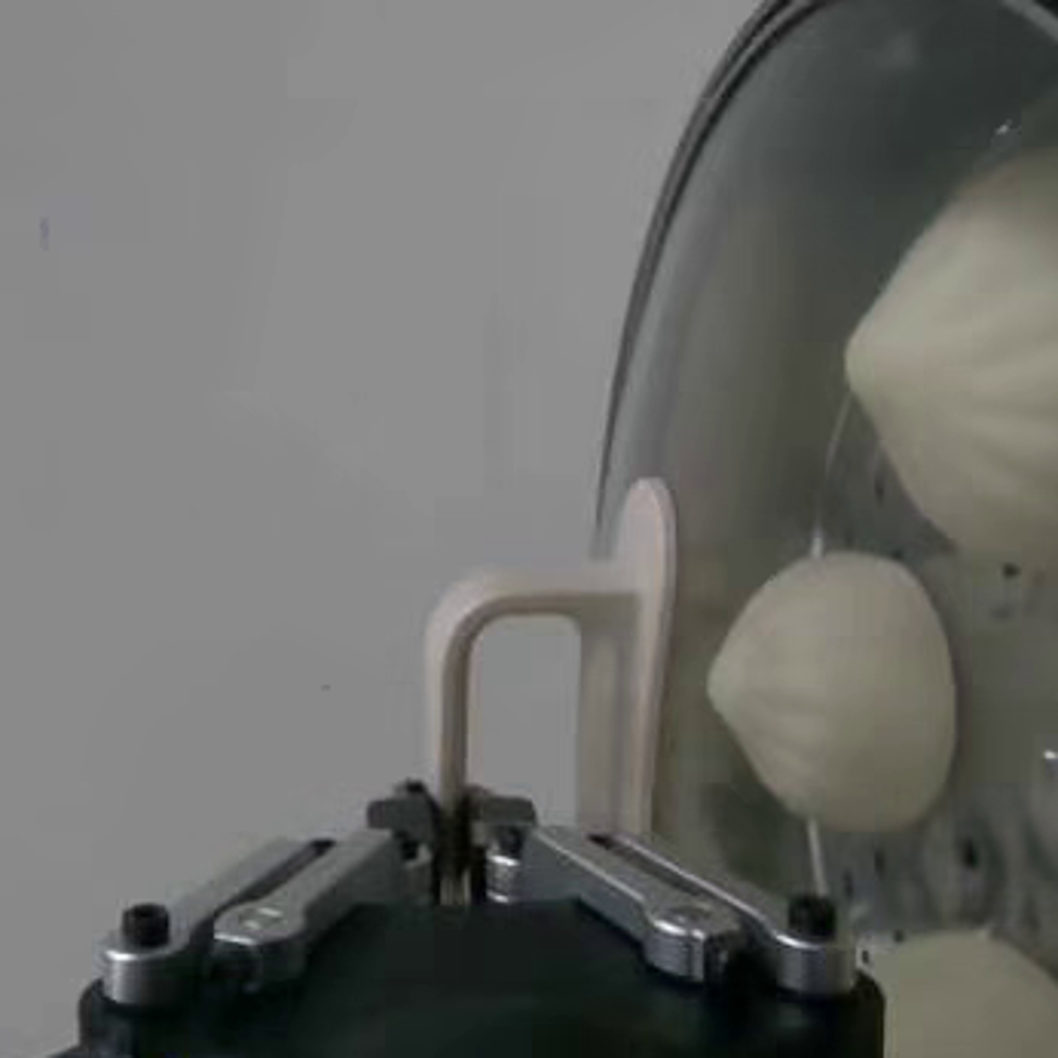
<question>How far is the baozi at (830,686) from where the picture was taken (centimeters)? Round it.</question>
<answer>25 centimeters.</answer>
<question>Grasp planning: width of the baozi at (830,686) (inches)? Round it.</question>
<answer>Something like 2 inches.</answer>
